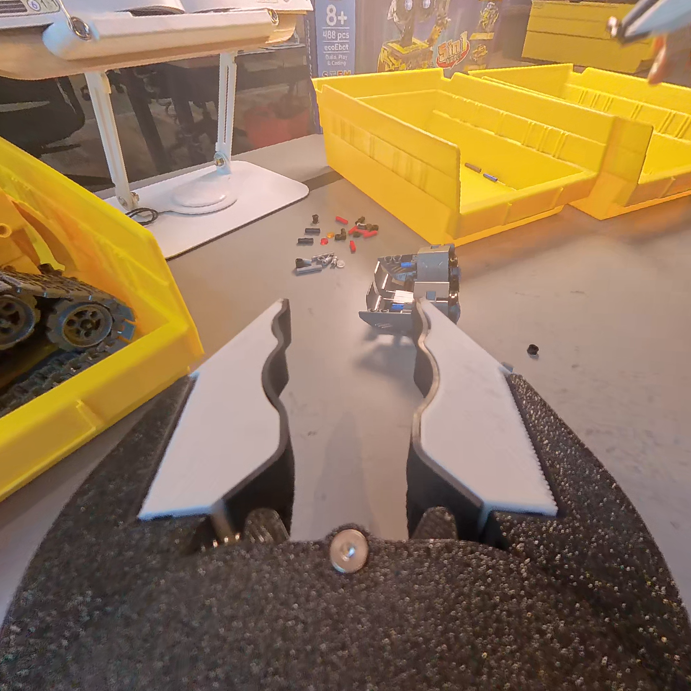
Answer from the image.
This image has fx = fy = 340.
Find the distance between the spot at pixel (101, 349) and the camera. A rough figure will do. Don't use digits.
twenty-four centimetres
Who is nearer to the camera, the spot at pixel (262, 325) or the spot at pixel (517, 661)?
the spot at pixel (517, 661)
Guess how far the spot at pixel (190, 176) is from the lens. A rough figure will do. Don't use digits.
forty-five centimetres
Q: distance between the spot at pixel (101, 349) and the spot at pixel (209, 474)? A rough figure will do. Don't use digits.
twenty-three centimetres
Distance of the spot at pixel (262, 325) relative to the spot at pixel (517, 661)? A rough figure will do. Don't use digits.
ten centimetres
For this image, is the camera closer to the spot at pixel (668, 50) or not, when compared with the spot at pixel (209, 474)? Yes or no?
no
